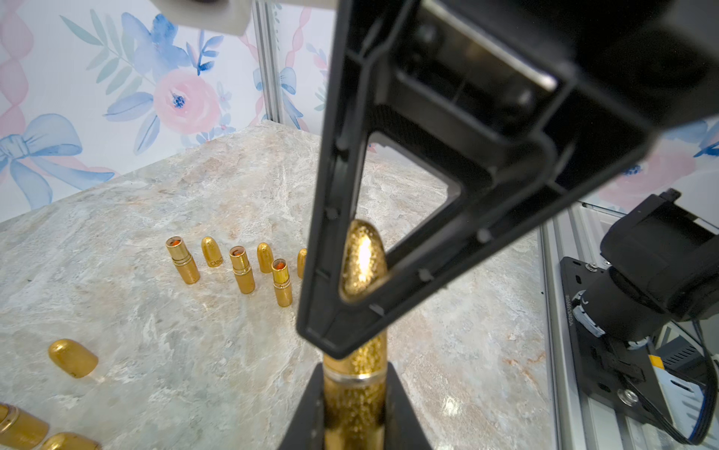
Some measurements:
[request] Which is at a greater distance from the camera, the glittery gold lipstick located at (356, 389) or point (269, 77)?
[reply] point (269, 77)
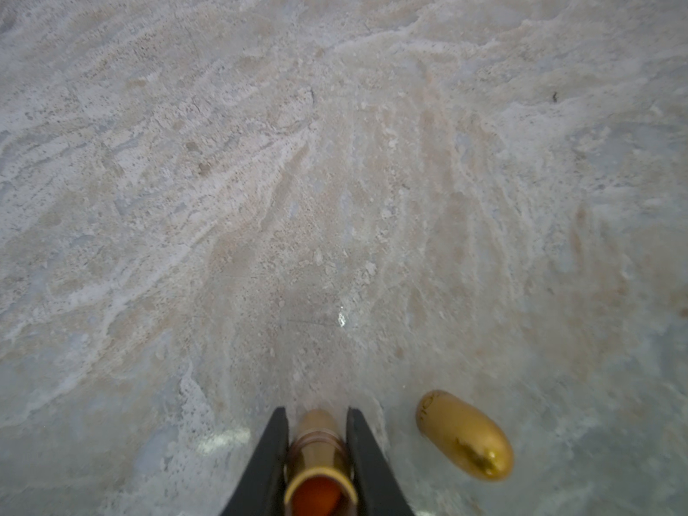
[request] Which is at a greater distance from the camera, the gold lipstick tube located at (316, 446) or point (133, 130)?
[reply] point (133, 130)
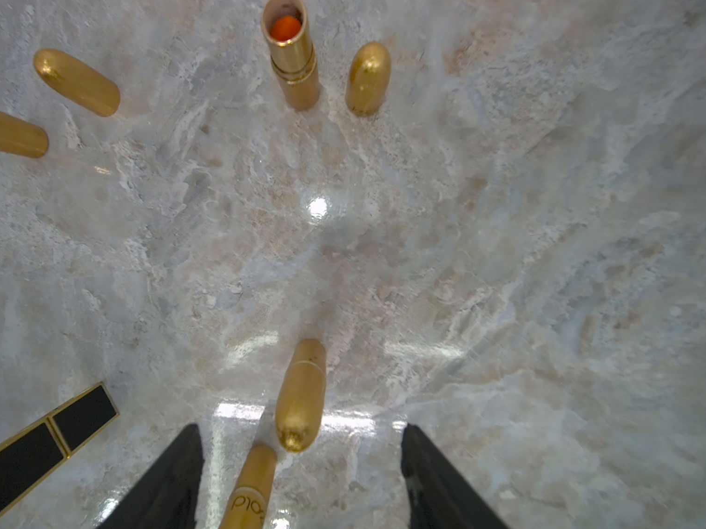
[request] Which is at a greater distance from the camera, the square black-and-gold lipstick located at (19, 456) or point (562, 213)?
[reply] point (562, 213)
